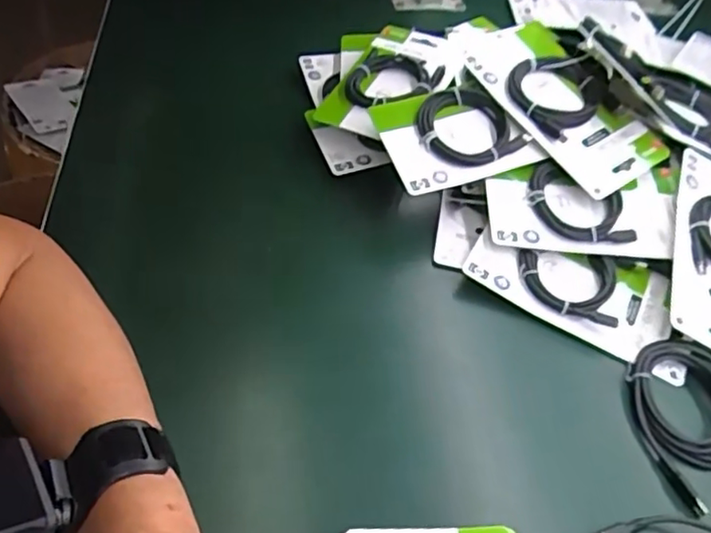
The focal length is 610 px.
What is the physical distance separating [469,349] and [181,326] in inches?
9.53

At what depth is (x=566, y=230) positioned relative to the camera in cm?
52.0

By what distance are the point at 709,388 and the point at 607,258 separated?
0.392ft

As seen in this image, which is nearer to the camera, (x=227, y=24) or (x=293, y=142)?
(x=293, y=142)

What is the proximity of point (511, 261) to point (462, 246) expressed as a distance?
1.84 inches

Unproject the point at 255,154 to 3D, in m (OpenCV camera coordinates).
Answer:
(-0.110, -0.123, 0.663)

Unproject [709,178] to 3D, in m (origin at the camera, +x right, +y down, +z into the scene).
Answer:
(0.304, -0.076, 0.555)

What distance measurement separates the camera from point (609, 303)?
50.7 centimetres

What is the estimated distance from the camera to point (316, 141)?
600 millimetres

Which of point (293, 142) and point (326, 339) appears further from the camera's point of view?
point (293, 142)

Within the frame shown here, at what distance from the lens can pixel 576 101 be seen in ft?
1.886

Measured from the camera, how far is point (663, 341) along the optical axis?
0.481 metres

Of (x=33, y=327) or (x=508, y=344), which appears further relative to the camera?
(x=508, y=344)

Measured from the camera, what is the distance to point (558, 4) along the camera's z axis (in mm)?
870

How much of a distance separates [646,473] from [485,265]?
7.23 inches

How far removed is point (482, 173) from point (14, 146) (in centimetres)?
98.3

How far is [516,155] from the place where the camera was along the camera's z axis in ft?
1.773

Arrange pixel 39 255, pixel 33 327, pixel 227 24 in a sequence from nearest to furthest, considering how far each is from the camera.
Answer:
1. pixel 33 327
2. pixel 39 255
3. pixel 227 24

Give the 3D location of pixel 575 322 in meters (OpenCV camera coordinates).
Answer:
(0.169, 0.043, 0.491)

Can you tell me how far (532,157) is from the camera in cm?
54.4

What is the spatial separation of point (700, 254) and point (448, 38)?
335 mm

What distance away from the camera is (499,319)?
500 mm

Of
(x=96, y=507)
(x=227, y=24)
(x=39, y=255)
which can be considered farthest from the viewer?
(x=227, y=24)
